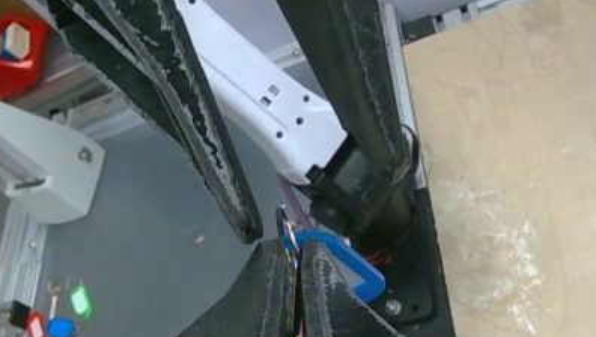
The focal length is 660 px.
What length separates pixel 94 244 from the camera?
0.81 m

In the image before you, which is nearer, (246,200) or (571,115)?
(246,200)

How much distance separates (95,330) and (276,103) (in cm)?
39.6

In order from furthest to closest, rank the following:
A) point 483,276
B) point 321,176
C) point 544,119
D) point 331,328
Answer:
point 544,119, point 483,276, point 321,176, point 331,328

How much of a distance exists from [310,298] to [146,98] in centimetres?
7.6

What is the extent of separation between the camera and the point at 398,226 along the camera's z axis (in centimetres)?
58.6

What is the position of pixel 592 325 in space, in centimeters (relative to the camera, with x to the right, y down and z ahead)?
(22.7, 12.1, 50.0)

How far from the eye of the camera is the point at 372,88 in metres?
0.14

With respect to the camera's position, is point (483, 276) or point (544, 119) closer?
point (483, 276)

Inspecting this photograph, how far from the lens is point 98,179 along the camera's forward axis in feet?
2.85

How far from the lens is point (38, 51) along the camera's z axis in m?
1.14

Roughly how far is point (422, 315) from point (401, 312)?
0.02 meters

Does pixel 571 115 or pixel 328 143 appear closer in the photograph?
pixel 328 143

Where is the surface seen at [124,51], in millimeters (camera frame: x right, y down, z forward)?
(-41, -28, 155)

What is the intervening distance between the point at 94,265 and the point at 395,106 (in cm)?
71.5

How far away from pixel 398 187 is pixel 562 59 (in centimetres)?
21.6

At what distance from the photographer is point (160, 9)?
12.4 centimetres

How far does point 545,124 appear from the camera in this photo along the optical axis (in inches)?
23.95

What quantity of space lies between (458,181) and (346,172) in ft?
0.54

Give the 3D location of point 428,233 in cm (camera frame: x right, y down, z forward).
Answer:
(12.0, 6.0, 60.1)

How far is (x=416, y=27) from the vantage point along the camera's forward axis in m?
0.78

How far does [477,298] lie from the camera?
0.55m

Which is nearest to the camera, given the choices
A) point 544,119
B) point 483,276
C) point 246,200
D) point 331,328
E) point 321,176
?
point 331,328
